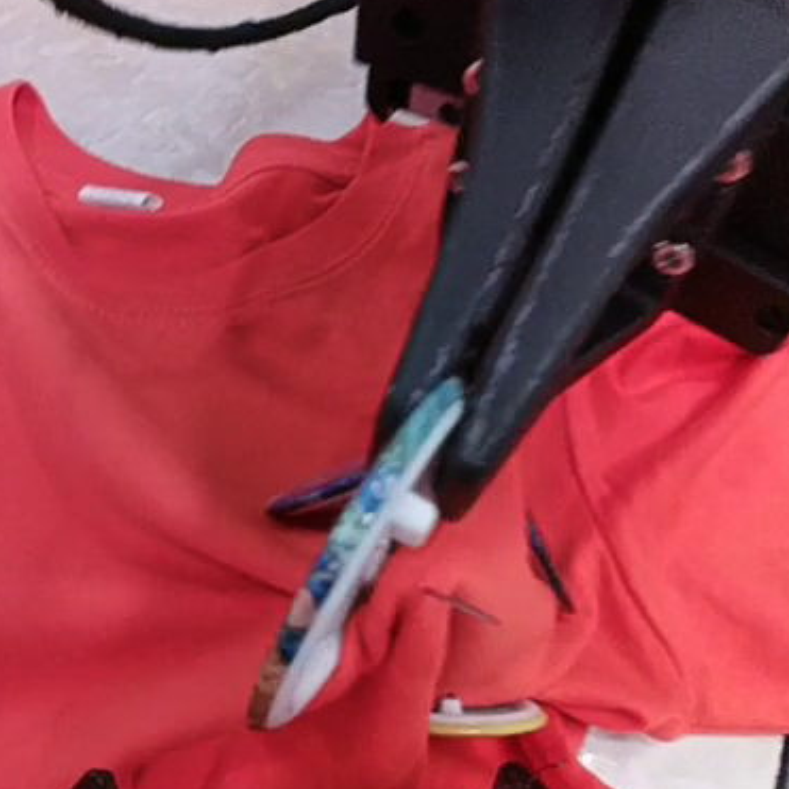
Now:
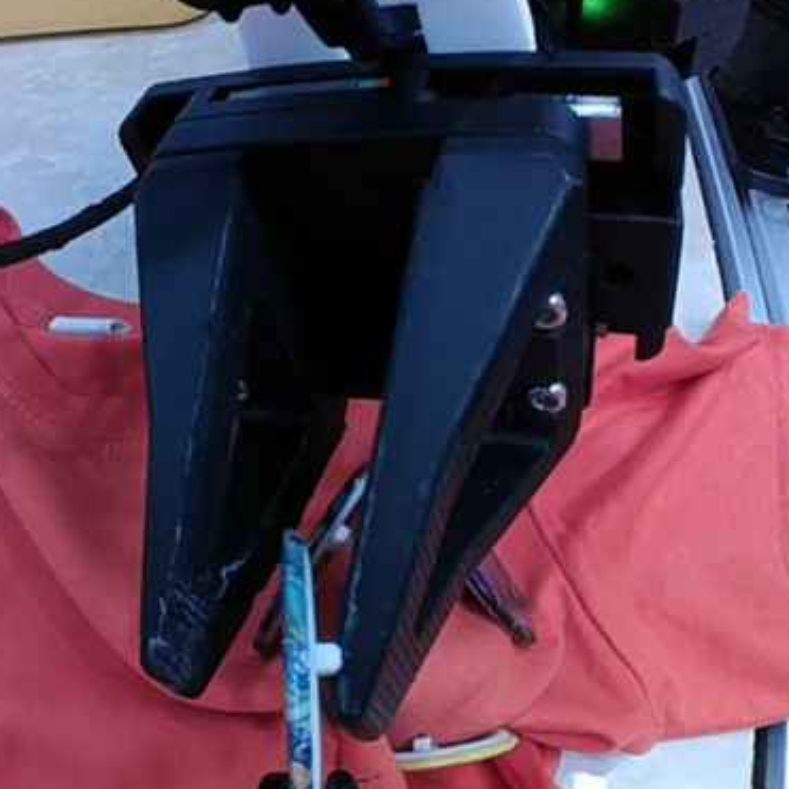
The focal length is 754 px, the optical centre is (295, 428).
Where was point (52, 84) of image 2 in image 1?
out of view
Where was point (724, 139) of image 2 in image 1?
out of view
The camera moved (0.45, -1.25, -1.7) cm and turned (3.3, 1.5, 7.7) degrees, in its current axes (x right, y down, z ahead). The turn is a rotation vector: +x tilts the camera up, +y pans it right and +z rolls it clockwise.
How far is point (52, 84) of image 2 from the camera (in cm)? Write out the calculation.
In image 1: out of view, so can't triangulate
Depth by eye ≈ 37.7 cm
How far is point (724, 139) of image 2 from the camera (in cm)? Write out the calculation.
In image 1: out of view, so can't triangulate
Depth by eye ≈ 33.5 cm
